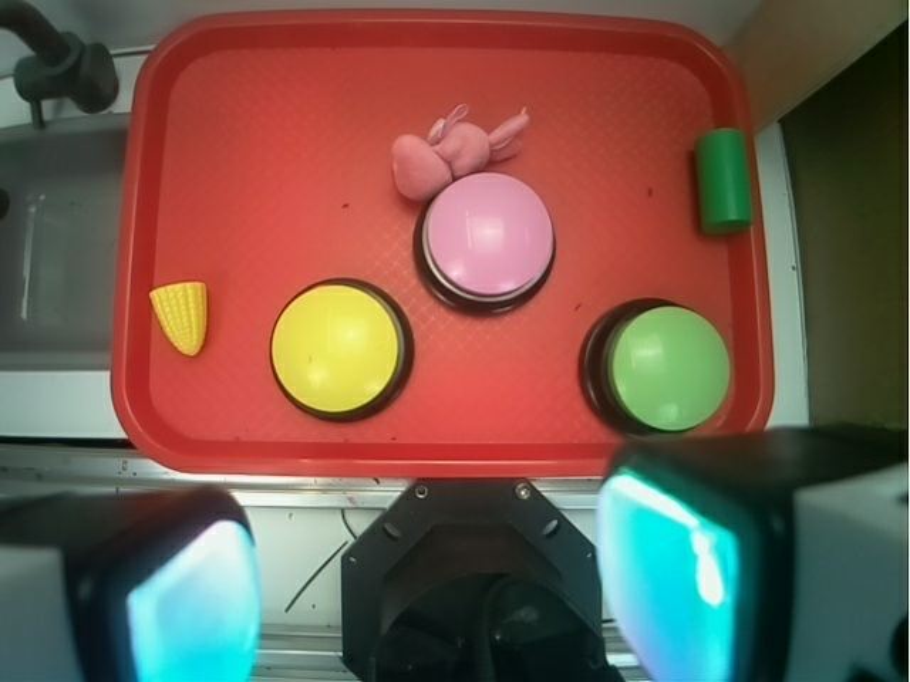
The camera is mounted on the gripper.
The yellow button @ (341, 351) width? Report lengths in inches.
3 inches

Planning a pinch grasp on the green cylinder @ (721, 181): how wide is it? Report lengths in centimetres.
Roughly 3 centimetres.

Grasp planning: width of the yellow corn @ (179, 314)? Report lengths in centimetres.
About 3 centimetres across.

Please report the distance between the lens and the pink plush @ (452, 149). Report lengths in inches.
It's 10 inches away.

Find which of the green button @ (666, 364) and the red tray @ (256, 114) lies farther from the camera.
Farther: the red tray

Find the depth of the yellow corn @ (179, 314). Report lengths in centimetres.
27 centimetres.

